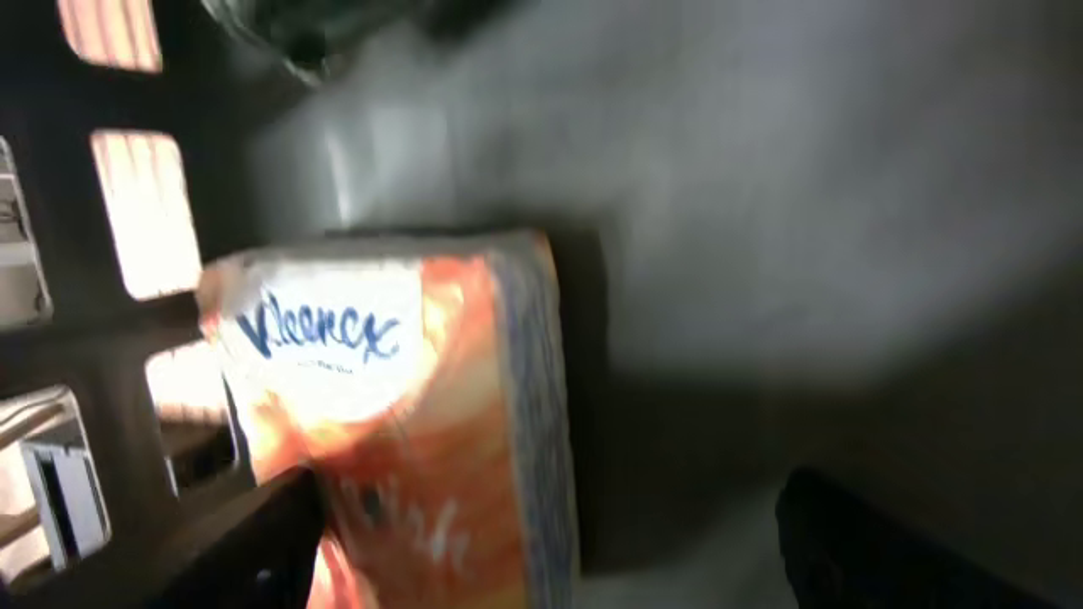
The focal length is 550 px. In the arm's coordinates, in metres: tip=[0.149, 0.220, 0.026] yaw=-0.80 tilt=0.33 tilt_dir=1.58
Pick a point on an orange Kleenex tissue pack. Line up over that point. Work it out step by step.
Orange Kleenex tissue pack: pixel (406, 389)
Spot straight below the gripper: (539, 499)
Offset right in the image: about -0.015 m
Offset up in the image: about 0.025 m
Image right, in the arm's axes = (cos(yaw), sin(yaw)) = (cos(-0.80), sin(-0.80)) = (0.697, -0.717)
Image up, in the arm's axes = (-sin(yaw), cos(yaw)) = (0.717, 0.697)
Move = offset right * image right + offset up * image up = -0.015 * (0.697, -0.717) + 0.025 * (0.717, 0.697) = (0.007, 0.028) m
Goal = tip + move = (0.149, 0.220) + (0.007, 0.028) = (0.156, 0.248) m
Distance to move = sqrt(0.007^2 + 0.028^2) = 0.029 m
Lined up before moving (within 0.02 m)? 0.029 >= 0.02, so no
